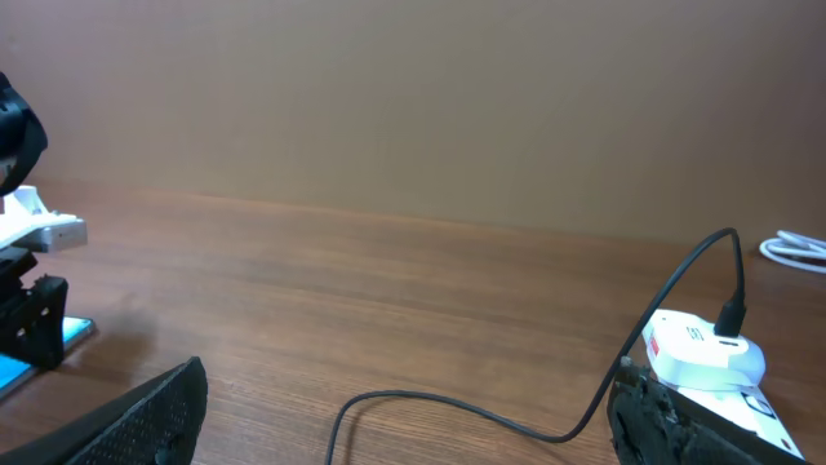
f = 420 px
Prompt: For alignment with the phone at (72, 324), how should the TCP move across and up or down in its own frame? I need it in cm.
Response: 32.0 centimeters to the left and 17.2 centimeters down

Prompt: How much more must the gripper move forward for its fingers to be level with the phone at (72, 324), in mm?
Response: About 246 millimeters

